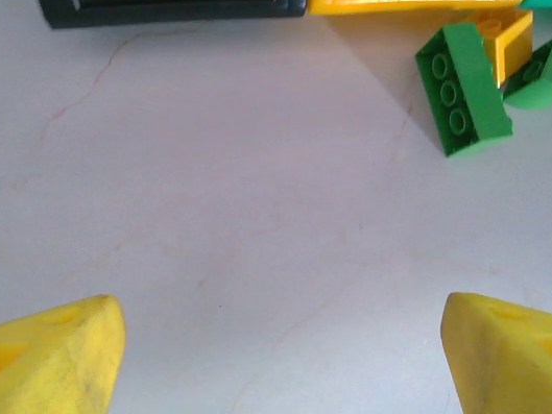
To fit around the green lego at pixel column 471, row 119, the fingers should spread 3.5 centimetres.
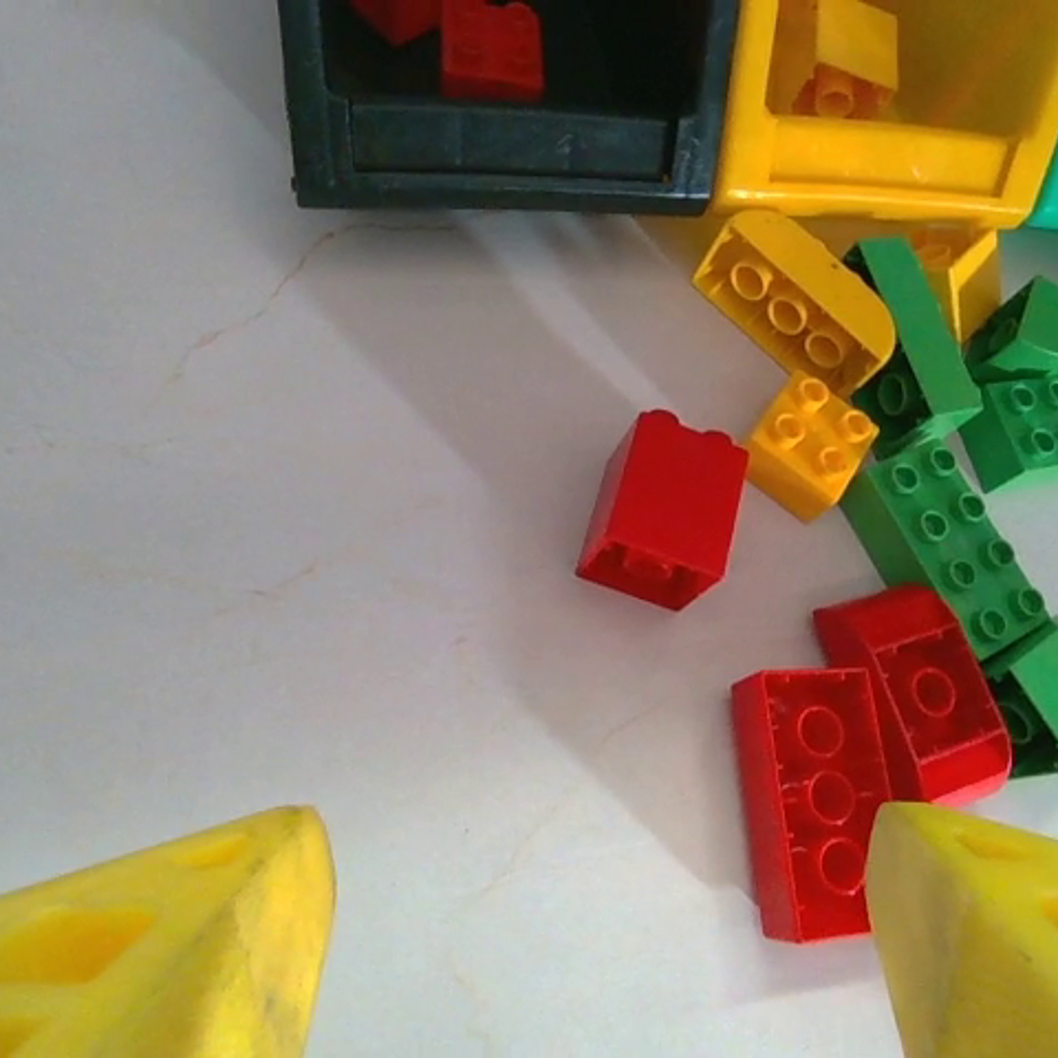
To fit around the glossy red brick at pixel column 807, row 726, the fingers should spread 3.6 centimetres.
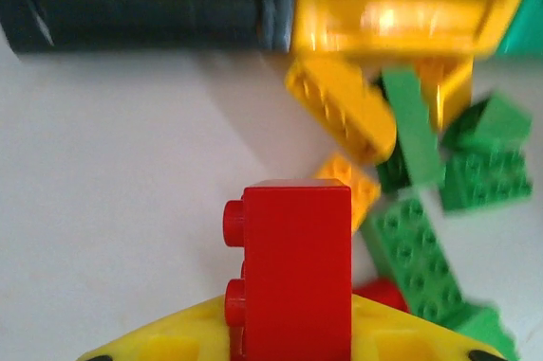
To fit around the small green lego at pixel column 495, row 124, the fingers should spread 2.8 centimetres.
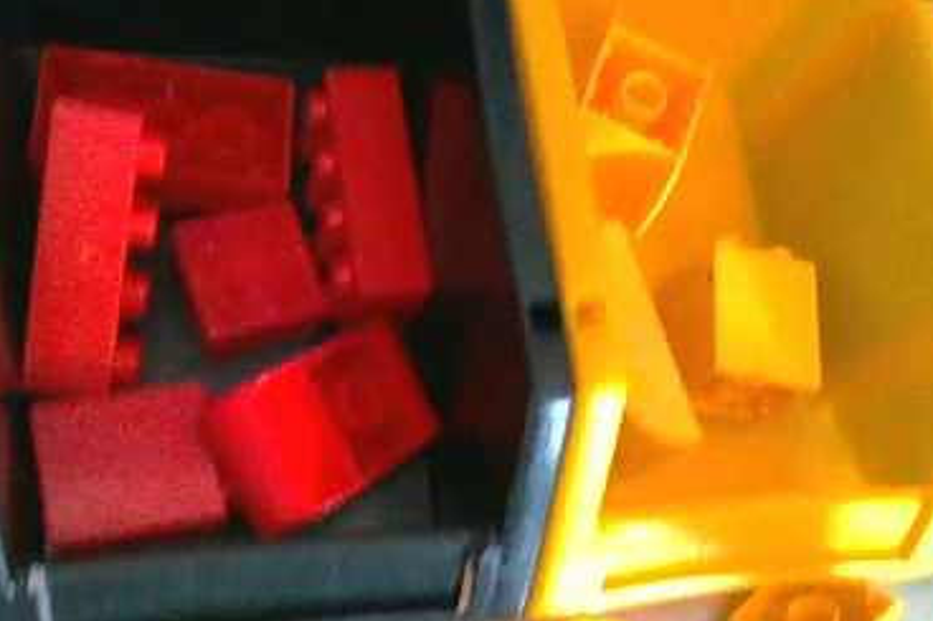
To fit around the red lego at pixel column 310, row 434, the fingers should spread 3.2 centimetres.
